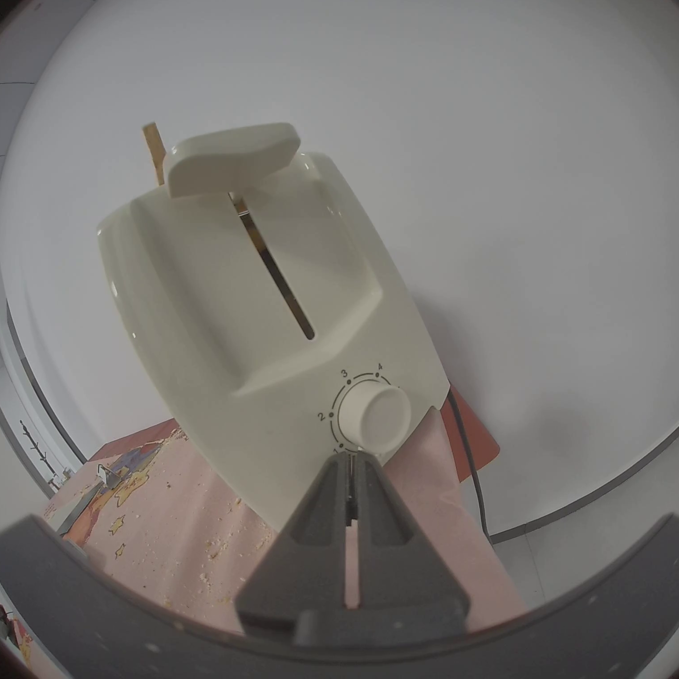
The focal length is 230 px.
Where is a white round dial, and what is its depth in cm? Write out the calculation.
Pixel: (371, 416)
Edge pixels: (360, 449), (387, 383)
Span in pixels = √((387 − 360)² + (449 − 383)²) = 71 px
Physical span ≈ 2.7 cm
Depth = focal length × physical span ÷ span in pixels = 230 × 2.7 ÷ 71 = 8.7 cm
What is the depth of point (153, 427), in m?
0.44
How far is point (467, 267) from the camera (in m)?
0.25
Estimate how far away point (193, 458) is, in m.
0.21
